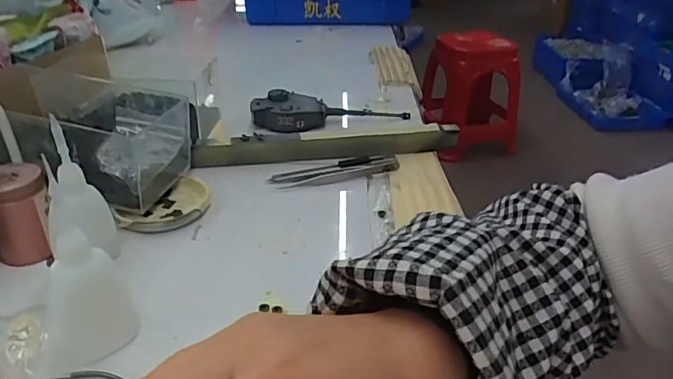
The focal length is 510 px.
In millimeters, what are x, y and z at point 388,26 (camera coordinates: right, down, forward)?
(115, -362, 1125)

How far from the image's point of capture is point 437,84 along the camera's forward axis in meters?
2.425

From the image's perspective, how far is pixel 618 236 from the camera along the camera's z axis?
0.297m

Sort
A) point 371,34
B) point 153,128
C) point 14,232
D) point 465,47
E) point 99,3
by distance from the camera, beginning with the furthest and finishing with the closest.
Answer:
point 465,47 > point 371,34 > point 99,3 > point 153,128 > point 14,232

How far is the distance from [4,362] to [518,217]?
309mm

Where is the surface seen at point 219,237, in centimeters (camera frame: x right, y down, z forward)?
(-9.5, 3.9, 41.3)

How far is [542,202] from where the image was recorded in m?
0.327

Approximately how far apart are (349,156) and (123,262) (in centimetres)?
24.3

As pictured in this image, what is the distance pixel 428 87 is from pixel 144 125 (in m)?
2.032

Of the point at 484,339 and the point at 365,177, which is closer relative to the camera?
the point at 484,339

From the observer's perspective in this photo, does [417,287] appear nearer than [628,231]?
Yes

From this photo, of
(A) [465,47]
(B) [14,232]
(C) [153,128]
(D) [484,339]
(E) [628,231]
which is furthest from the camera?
(A) [465,47]

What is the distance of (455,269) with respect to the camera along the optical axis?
202mm

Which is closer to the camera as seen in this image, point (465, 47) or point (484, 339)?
point (484, 339)

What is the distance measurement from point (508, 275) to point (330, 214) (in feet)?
0.736

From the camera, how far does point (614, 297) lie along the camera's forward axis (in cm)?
30.5

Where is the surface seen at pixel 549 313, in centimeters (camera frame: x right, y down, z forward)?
(10.0, 5.8, 23.8)

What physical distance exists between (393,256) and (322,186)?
0.279 m

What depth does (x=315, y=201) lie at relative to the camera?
0.467 metres

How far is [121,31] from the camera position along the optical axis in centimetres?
90.8

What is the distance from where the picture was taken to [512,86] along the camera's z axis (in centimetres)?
209.0

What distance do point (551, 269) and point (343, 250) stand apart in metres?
0.168

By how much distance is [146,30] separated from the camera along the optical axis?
0.943m
